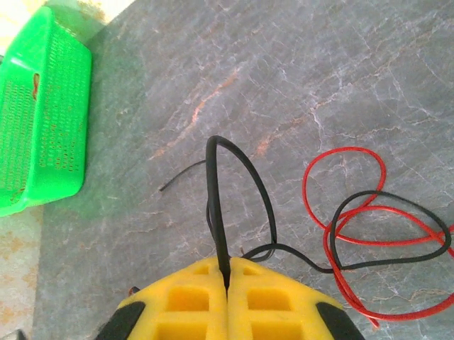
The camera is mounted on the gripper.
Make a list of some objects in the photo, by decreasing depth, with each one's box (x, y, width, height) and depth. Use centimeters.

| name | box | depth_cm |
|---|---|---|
| green plastic basket | [0, 6, 92, 210] | 44.8 |
| red cord | [302, 147, 152, 180] | 22.3 |

